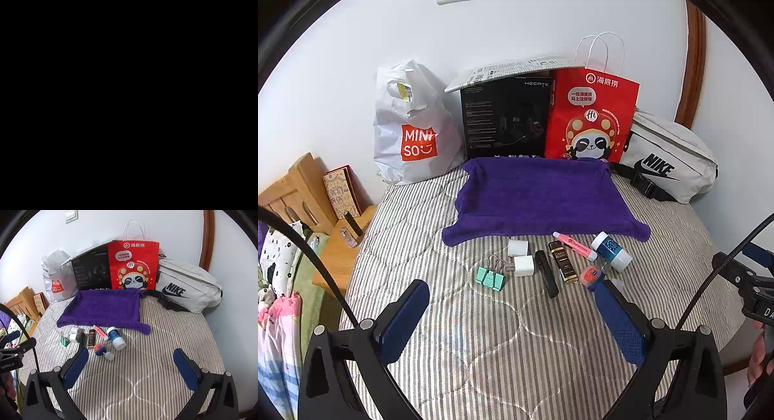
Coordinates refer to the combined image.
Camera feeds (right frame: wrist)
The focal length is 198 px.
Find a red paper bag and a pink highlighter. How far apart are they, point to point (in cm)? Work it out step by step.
Red paper bag: at (590, 119), depth: about 42.0 cm
Pink highlighter: at (575, 246), depth: about 33.0 cm
Offset in the image plane: about 31.2 cm
Depth offset = 42.0 - 33.0 = 9.0 cm
Total distance = sqrt(offset in the image plane^2 + depth offset^2) = sqrt(31.2^2 + 9.0^2) = 32.5 cm
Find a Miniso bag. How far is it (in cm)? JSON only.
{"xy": [413, 129], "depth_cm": 35.3}
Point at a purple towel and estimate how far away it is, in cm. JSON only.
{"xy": [542, 197], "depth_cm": 42.4}
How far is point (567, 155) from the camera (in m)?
0.490
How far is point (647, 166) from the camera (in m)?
0.454
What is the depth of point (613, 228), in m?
0.342
